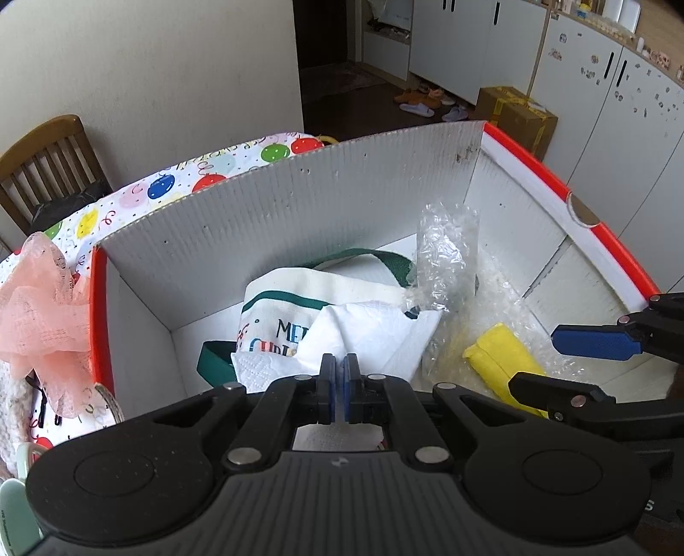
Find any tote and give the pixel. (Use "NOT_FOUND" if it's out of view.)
(299, 299)

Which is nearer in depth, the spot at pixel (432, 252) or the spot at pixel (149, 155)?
The spot at pixel (432, 252).

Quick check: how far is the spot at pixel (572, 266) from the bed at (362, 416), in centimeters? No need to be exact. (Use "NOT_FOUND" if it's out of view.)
NOT_FOUND

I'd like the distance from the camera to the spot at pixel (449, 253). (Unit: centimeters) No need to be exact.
17 centimetres.

